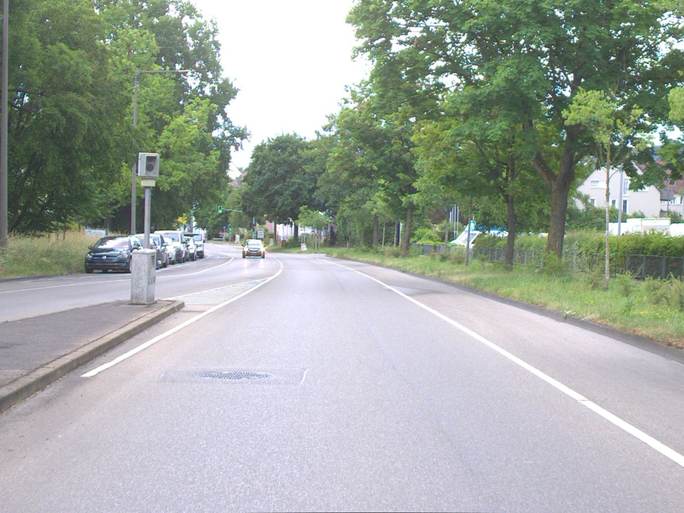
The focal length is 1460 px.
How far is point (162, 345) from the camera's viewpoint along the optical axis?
18883 millimetres

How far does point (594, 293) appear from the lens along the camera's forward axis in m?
30.0

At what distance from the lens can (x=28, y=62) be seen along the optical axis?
53.2 meters

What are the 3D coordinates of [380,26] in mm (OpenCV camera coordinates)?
(1125, -6711, 43048)

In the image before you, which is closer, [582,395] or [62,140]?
[582,395]

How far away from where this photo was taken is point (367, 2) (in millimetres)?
45542

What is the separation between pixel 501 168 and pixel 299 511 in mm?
43456

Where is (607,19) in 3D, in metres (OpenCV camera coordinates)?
(7.61, -6.76, 41.93)

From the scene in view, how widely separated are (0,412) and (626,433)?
4.88 metres

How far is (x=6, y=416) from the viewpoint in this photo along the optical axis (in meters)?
11.6

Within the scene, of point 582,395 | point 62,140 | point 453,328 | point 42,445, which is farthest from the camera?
point 62,140

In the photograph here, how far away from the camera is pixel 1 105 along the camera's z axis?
5805cm

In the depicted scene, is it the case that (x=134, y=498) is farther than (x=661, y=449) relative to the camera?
No

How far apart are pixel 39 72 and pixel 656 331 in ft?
122

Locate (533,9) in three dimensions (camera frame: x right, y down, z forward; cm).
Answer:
(487, -624, 3715)

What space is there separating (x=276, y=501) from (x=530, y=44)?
38280mm

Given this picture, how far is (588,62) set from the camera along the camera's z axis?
140ft

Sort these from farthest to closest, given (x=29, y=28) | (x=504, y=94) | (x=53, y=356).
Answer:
(x=29, y=28) → (x=504, y=94) → (x=53, y=356)

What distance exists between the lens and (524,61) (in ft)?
123

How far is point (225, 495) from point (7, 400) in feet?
12.5

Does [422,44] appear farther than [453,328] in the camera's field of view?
Yes

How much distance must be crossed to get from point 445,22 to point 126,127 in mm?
27461

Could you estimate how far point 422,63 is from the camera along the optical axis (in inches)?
1738
